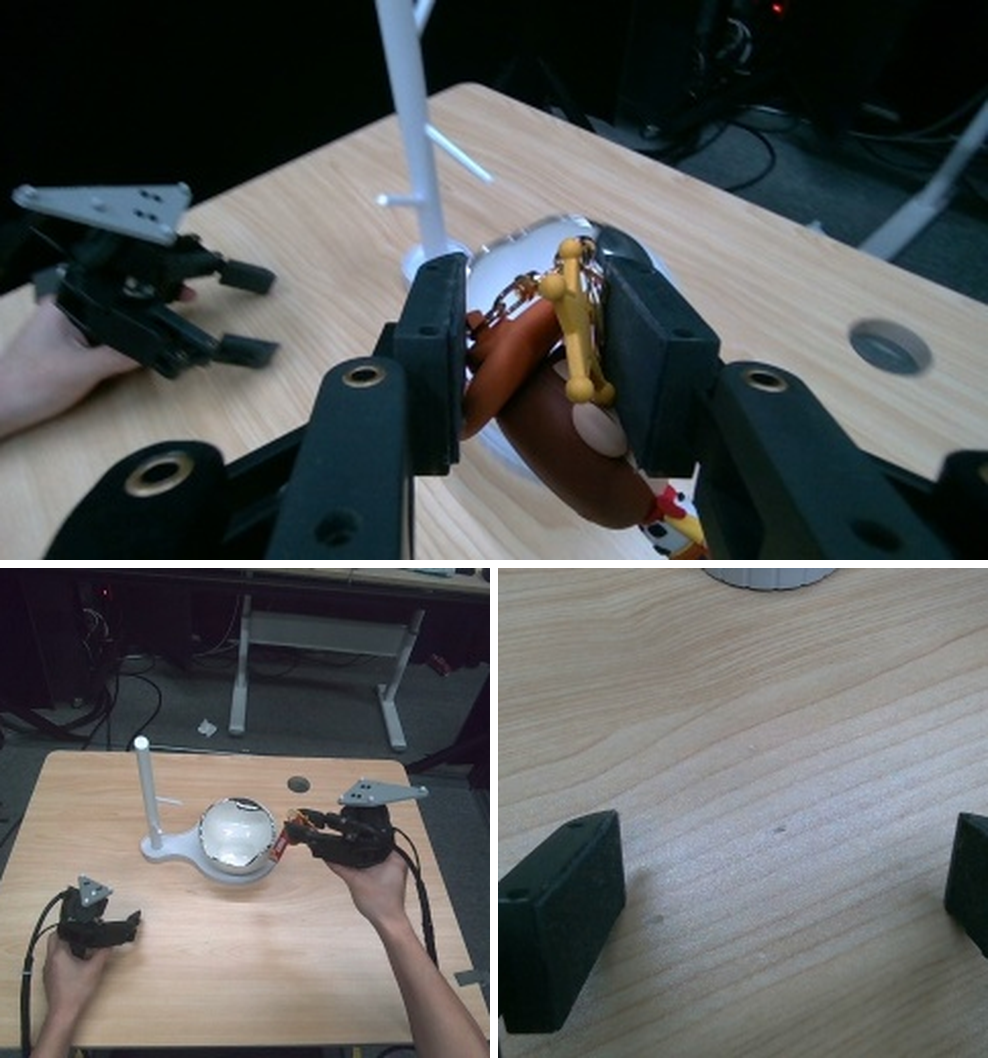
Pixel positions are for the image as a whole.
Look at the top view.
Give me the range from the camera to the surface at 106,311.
The camera is 30.0 centimeters from the surface at 106,311.
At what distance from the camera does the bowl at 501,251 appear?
31.4 centimeters or so.
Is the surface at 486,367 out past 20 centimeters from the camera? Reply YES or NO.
NO
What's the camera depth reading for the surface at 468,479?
I'd estimate 30.5 centimeters.
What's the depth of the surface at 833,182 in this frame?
Around 145.9 centimeters.
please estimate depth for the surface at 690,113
Approximately 154.6 centimeters.
